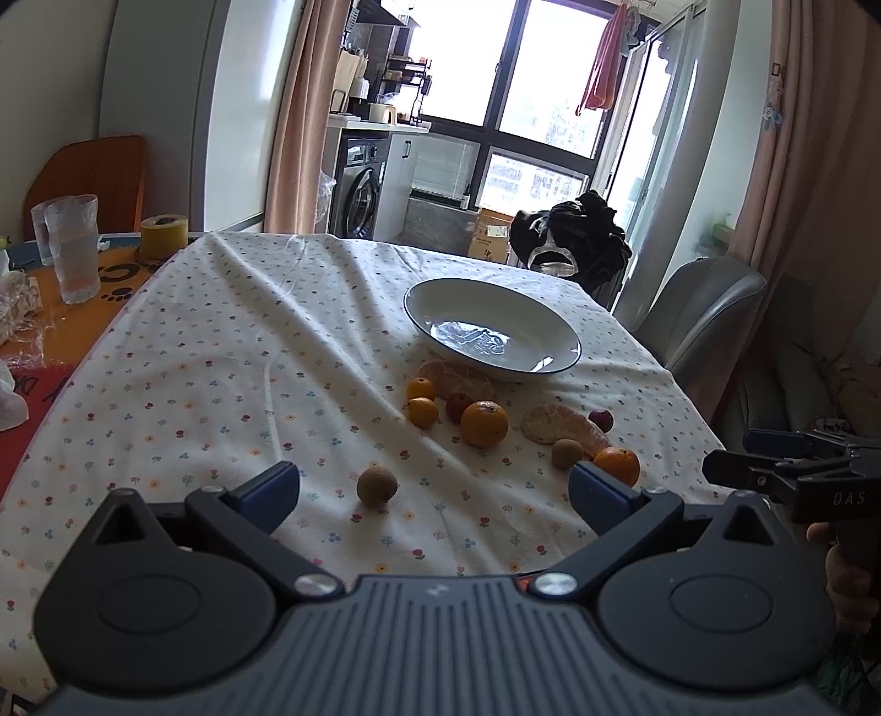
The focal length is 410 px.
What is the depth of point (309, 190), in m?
1.355
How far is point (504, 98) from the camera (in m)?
2.467
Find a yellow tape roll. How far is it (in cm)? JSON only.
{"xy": [163, 234], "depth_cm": 49.3}
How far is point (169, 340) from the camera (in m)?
0.352
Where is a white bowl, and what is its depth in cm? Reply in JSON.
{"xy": [490, 326], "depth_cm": 51.2}
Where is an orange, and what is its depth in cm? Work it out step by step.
Pixel: (484, 421)
Edge pixels: (461, 424), (508, 424)
Size in pixels = 508 - 461 = 47 px
Real size: about 3.9 cm
Depth = focal length * real size / size in pixels = 410 * 3.9 / 47 = 34.0 cm
